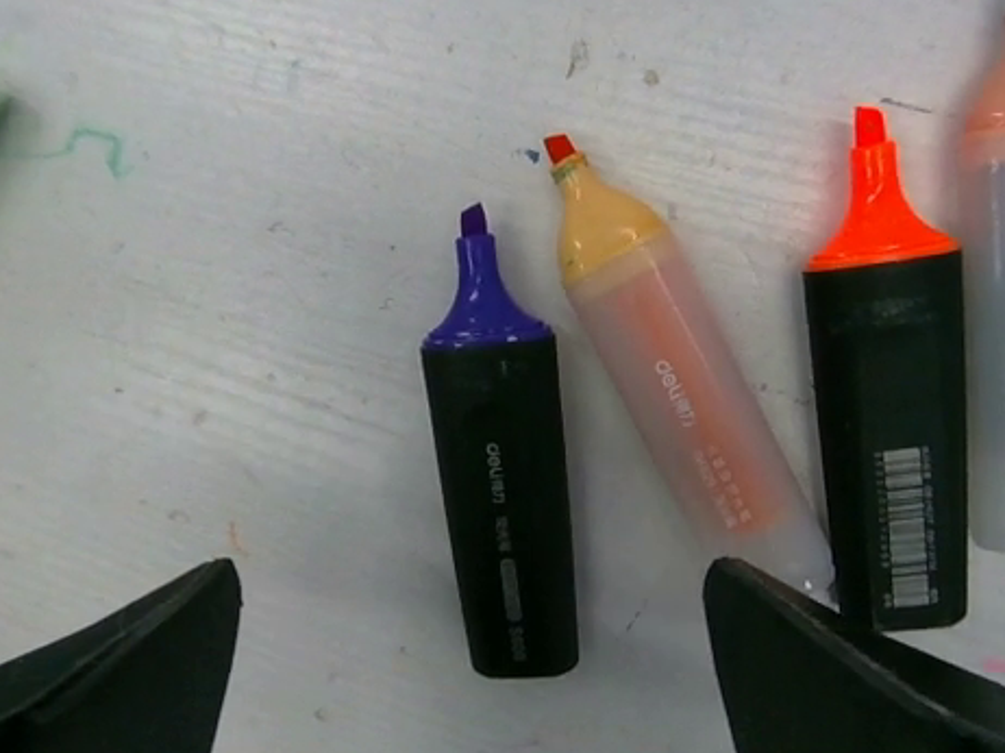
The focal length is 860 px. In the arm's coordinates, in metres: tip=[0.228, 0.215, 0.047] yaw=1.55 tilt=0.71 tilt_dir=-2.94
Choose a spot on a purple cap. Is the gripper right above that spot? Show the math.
Purple cap: at (484, 318)
Going straight down, the gripper lands at: (489, 515)
Gap right in the image: about -0.002 m
Gap up in the image: about 0.038 m
Image right, in the arm's axes = (cos(yaw), sin(yaw)) = (cos(1.55), sin(1.55)) = (0.021, 1.000)
Image up, in the arm's axes = (-sin(yaw), cos(yaw)) = (-1.000, 0.021)
Move = gap right * image right + gap up * image up = -0.002 * (0.021, 1.000) + 0.038 * (-1.000, 0.021) = (-0.038, -0.001) m
Target = tip + move = (0.228, 0.215) + (-0.038, -0.001) = (0.190, 0.214) m
Distance to move = sqrt((-0.038)^2 + (-0.001)^2) = 0.038 m
Lined up (within 0.02 m)? 0.038 >= 0.02, so no
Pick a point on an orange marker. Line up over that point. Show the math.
Orange marker: at (884, 288)
Going straight down, the gripper lands at: (489, 515)
Gap right in the image: about 0.069 m
Gap up in the image: about 0.043 m
Image right, in the arm's axes = (cos(yaw), sin(yaw)) = (cos(1.55), sin(1.55)) = (0.021, 1.000)
Image up, in the arm's axes = (-sin(yaw), cos(yaw)) = (-1.000, 0.021)
Move = gap right * image right + gap up * image up = 0.069 * (0.021, 1.000) + 0.043 * (-1.000, 0.021) = (-0.042, 0.070) m
Target = tip + move = (0.228, 0.215) + (-0.042, 0.070) = (0.186, 0.285) m
Distance to move = sqrt((-0.042)^2 + 0.070^2) = 0.082 m
Lined up before the move (within 0.02 m)? 0.082 >= 0.02, so no
